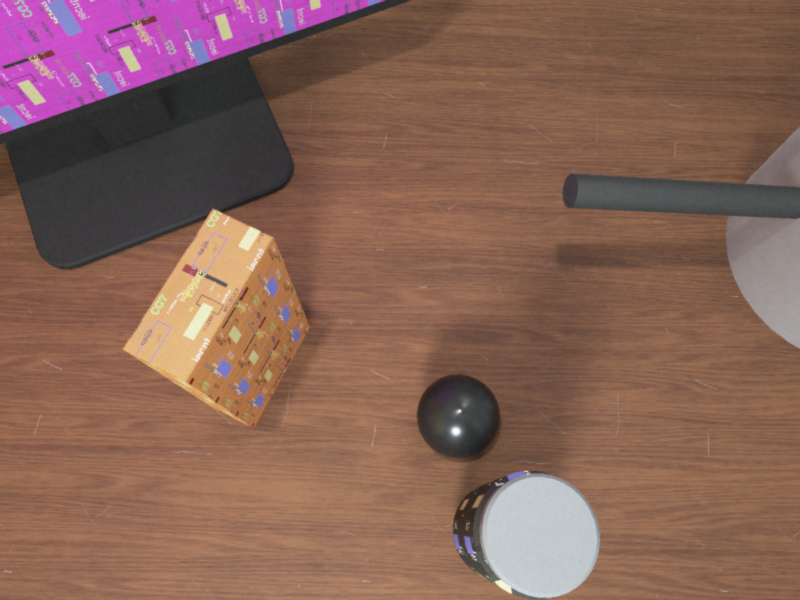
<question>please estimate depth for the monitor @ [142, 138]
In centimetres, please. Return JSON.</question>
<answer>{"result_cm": 58.1}</answer>
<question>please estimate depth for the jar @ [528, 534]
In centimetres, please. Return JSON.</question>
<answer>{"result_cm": 35.3}</answer>
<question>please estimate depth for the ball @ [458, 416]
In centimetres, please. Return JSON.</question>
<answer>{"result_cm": 46.2}</answer>
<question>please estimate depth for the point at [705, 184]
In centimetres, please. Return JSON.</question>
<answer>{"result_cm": 44.5}</answer>
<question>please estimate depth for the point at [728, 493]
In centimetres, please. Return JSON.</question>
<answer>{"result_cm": 50.7}</answer>
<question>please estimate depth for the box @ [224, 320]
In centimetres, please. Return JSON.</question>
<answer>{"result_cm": 35.6}</answer>
